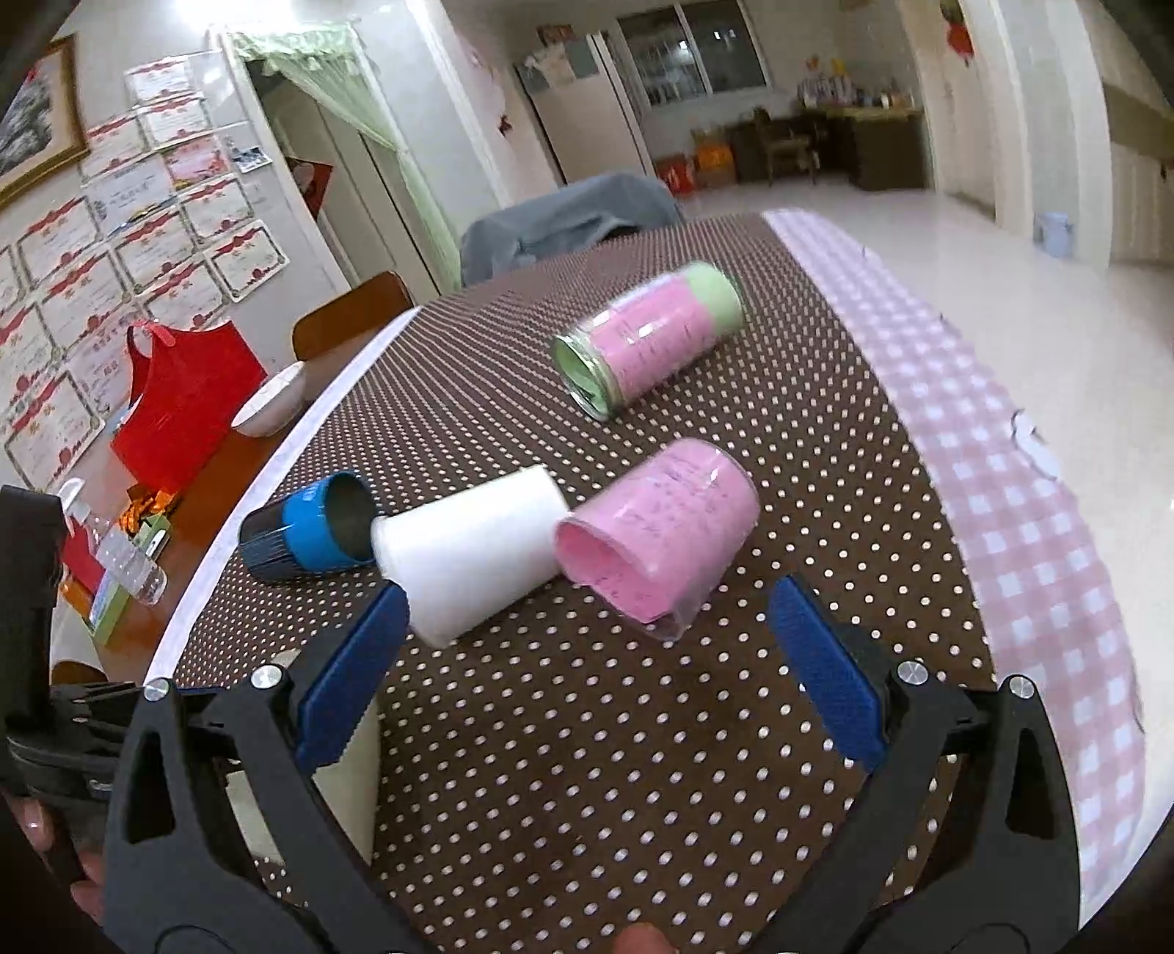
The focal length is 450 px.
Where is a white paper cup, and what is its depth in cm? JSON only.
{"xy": [467, 555], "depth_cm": 19.2}
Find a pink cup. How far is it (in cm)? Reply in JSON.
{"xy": [654, 541], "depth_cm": 15.6}
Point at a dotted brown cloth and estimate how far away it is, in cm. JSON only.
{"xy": [580, 776], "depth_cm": 14.7}
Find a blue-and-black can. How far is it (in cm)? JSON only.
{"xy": [312, 531], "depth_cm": 24.9}
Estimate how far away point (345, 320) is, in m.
0.974
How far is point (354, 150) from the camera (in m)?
1.743
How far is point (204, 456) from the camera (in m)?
0.718
